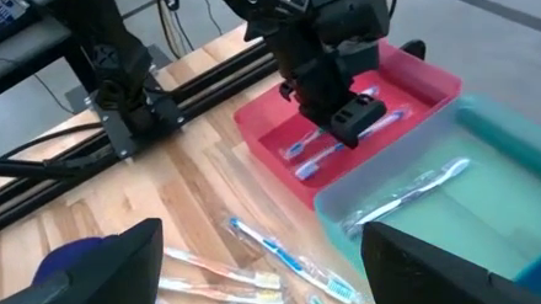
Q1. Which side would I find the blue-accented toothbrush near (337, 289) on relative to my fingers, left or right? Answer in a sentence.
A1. In the photo, the blue-accented toothbrush near (337, 289) is found to the right of the gripper.

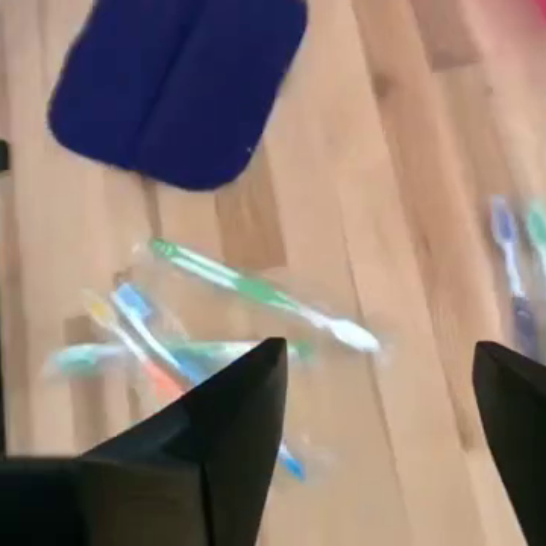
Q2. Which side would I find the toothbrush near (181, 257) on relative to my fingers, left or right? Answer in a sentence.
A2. In the photo, the toothbrush near (181, 257) is found to the left of the gripper.

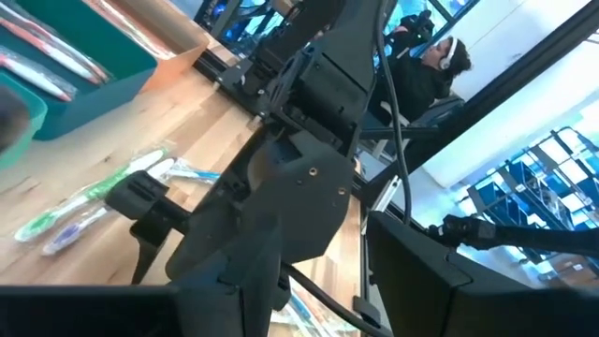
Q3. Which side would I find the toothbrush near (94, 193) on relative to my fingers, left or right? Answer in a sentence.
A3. In the photo, the toothbrush near (94, 193) is found to the left of the gripper.

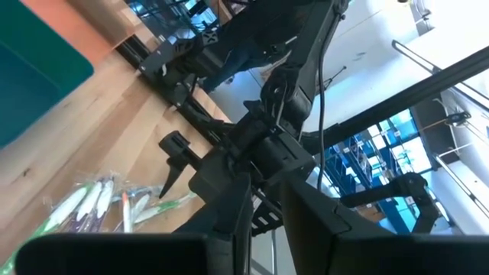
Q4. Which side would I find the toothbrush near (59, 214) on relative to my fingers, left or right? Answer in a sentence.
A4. In the photo, the toothbrush near (59, 214) is found to the left of the gripper.

